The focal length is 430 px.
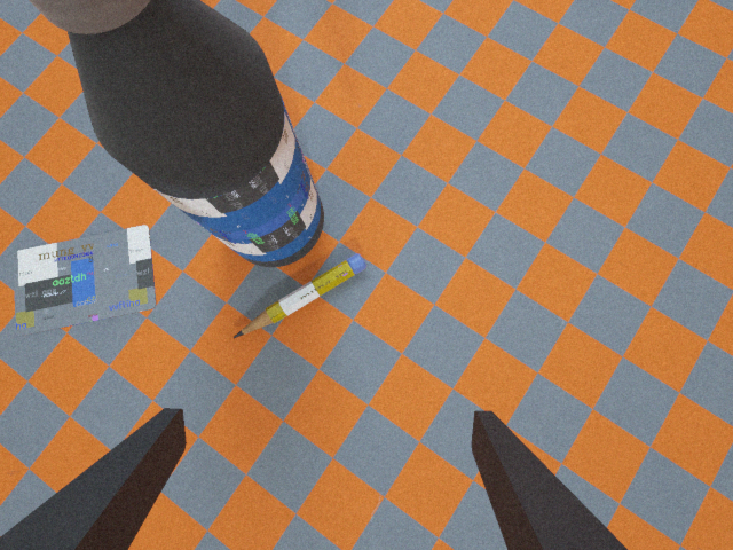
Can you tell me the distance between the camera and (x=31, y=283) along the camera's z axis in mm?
265

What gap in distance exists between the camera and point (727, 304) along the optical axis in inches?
9.72

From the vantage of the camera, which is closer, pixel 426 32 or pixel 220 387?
pixel 220 387

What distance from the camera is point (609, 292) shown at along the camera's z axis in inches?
9.87

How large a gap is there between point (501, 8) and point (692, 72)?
130 millimetres

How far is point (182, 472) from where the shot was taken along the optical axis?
0.240m

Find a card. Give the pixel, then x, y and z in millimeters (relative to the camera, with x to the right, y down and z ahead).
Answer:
[84,280], at (-173, 3, 264)

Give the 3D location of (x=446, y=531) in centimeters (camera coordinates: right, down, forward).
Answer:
(4.2, 13.5, 22.8)

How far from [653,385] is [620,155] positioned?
0.139 metres

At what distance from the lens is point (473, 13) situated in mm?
294

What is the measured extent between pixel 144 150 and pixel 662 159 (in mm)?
286

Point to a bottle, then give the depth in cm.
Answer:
[196,119], 12.5 cm

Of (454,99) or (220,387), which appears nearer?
(220,387)

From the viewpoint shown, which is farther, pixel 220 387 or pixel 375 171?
pixel 375 171

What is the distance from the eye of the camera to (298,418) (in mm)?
243

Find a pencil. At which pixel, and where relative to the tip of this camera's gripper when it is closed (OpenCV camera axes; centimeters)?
(306,293), offset (-2.5, -3.0, 13.3)

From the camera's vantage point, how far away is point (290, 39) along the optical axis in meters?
0.295

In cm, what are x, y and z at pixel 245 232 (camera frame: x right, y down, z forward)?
(-5.4, -1.9, 19.4)

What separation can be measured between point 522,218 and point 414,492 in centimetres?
16.9

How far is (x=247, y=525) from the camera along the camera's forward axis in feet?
0.764
